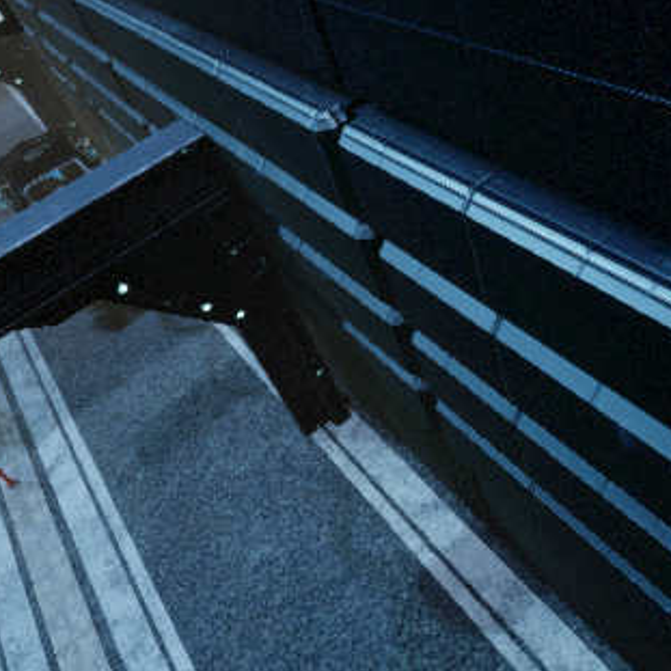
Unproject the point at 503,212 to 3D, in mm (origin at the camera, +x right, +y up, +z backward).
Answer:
(809, 591, -3204)

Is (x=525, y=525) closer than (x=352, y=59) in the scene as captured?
No

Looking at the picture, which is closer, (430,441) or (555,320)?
(555,320)

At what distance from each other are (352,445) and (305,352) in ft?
5.69

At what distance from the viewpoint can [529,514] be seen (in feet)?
19.0

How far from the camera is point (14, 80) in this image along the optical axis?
16825mm

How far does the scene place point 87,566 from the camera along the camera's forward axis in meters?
10.1

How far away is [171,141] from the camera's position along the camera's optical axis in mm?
6959

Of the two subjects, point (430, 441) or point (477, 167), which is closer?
point (477, 167)

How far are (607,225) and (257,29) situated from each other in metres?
2.99

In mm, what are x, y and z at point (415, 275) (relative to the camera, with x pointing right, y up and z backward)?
(548, 415, -4579)

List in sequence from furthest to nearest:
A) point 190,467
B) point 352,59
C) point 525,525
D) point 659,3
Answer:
point 190,467 → point 525,525 → point 352,59 → point 659,3

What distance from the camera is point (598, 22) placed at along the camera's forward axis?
220 centimetres

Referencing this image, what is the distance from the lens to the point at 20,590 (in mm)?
10267

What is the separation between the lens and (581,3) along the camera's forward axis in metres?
2.21

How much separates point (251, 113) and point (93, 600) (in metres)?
7.33

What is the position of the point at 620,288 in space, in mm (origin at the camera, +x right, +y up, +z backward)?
(1169, 198, -2732)

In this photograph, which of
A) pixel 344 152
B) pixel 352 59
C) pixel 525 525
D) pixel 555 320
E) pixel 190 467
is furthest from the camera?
pixel 190 467

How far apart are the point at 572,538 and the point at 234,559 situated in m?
5.40

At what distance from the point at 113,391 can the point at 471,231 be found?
10090 millimetres

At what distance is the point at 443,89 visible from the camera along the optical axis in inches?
128

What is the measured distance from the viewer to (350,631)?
326 inches

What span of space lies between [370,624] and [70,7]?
8.48 m
